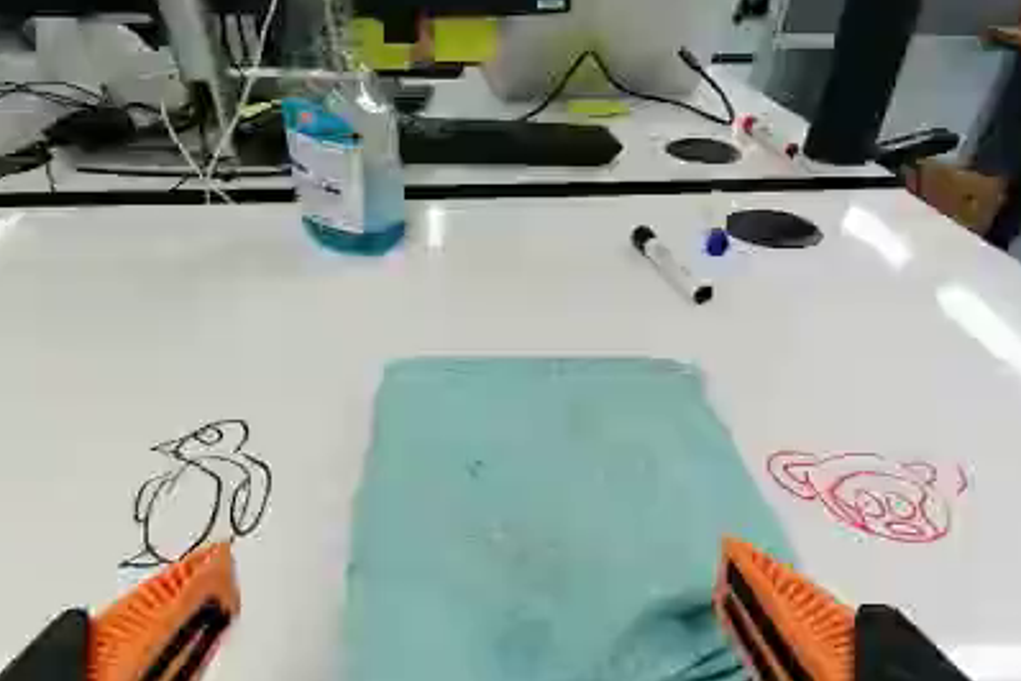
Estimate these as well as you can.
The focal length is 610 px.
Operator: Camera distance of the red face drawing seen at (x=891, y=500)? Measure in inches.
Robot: 12.6 inches
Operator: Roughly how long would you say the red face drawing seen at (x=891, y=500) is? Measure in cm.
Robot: 8.8 centimeters
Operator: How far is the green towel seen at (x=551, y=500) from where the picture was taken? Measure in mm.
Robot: 299 millimeters
